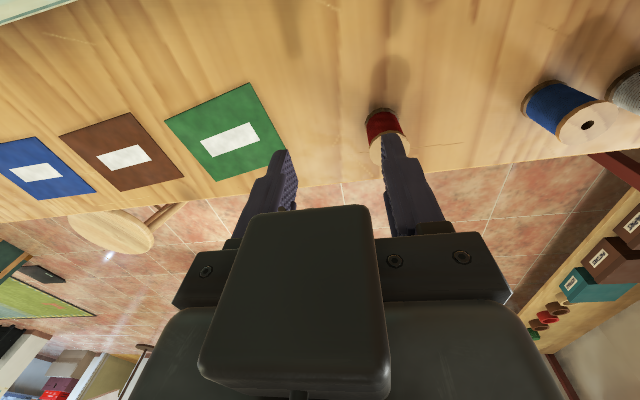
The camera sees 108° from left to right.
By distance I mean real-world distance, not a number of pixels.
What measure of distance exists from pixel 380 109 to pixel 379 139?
1.77 inches

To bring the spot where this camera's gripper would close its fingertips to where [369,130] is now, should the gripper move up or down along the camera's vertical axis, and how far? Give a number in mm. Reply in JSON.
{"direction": "up", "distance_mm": 32}

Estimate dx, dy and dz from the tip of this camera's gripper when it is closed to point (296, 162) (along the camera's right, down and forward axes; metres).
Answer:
(-0.036, -0.014, 0.095)

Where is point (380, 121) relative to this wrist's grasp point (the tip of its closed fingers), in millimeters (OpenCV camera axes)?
(39, -38, 35)

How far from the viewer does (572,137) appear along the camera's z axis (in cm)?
16.3

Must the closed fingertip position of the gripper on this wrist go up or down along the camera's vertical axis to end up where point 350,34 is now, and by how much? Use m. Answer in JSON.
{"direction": "up", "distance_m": 0.095}

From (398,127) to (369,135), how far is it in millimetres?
23

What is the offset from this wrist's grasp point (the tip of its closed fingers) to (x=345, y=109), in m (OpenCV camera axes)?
(0.012, -0.054, 0.053)

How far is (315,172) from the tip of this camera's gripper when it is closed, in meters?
0.10

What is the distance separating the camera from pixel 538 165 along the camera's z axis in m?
1.08

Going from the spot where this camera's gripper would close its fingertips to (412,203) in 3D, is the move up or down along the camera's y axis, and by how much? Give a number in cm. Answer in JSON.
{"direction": "down", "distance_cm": 2.8}

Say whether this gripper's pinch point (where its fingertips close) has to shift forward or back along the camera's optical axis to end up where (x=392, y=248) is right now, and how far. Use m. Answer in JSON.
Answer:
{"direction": "back", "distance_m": 0.086}

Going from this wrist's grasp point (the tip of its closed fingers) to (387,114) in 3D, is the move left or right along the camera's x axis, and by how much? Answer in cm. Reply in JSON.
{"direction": "right", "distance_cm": 4.7}

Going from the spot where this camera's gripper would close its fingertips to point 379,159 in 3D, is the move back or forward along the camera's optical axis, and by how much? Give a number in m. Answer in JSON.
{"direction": "forward", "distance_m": 0.030}

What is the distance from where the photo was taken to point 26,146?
256 millimetres

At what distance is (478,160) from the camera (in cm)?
23.5

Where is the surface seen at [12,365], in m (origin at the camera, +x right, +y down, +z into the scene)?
(-4.353, 2.343, 3.280)

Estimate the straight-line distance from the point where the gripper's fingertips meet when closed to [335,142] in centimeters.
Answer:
8.1

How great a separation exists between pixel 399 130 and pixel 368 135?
1.06 inches

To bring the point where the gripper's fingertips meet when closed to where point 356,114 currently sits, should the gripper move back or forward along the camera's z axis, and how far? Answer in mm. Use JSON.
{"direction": "forward", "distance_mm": 55}
